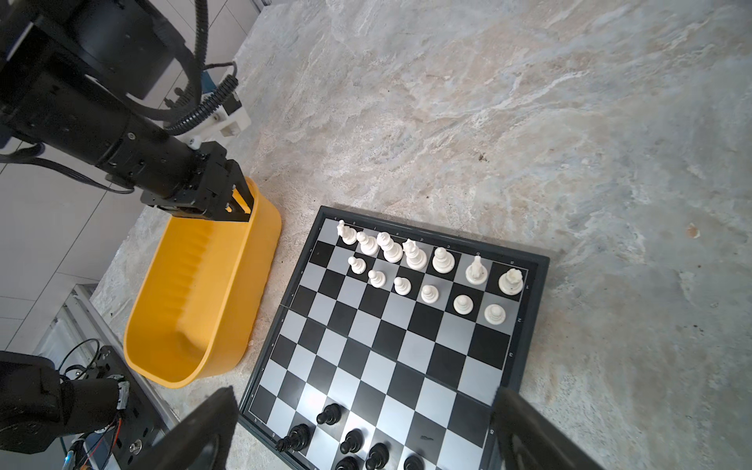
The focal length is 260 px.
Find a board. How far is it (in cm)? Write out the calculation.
Position in the image: (411, 364)
Edge pixels: (271, 327), (519, 386)
Span in the image = √((519 - 271)² + (386 - 327)²) = 255 px
Physical span ≈ 25.1 cm
Distance from the camera = focal length × physical span / span in the image = 260 × 25.1 / 255 = 25.6 cm
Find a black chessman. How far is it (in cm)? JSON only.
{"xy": [296, 441], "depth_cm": 25.1}
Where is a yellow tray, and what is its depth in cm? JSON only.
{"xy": [189, 328], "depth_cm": 38.7}
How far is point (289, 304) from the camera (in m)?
0.31
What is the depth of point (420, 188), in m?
0.32
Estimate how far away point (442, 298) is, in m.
0.25
